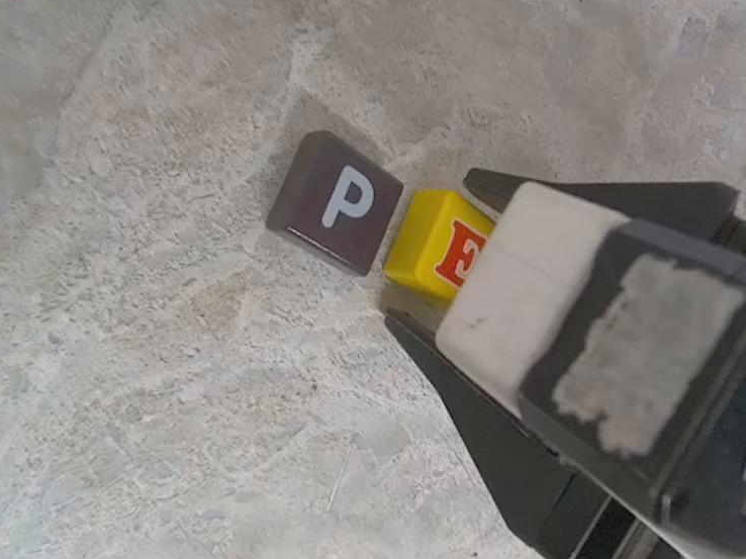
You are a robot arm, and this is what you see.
Query: Tell me the distance from the viewpoint to the block at (x=337, y=200). Tell me briefly.
Result: In camera coordinates, the block at (x=337, y=200) has a depth of 7.4 in.
Query: The block at (x=337, y=200) width? Tell me briefly.
Result: Width-wise, the block at (x=337, y=200) comes in at 1.3 in.
Query: If you stretched a string from the block at (x=337, y=200) straight to the cube at (x=445, y=229), how long would it be? Tell me briefly.
Result: A string stretched from the block at (x=337, y=200) to the cube at (x=445, y=229) would measure 1.4 in.
Query: Estimate how far from the lens the cube at (x=445, y=229) is. Tell me briefly.
Result: The distance from the camera to the cube at (x=445, y=229) is 8.1 in.
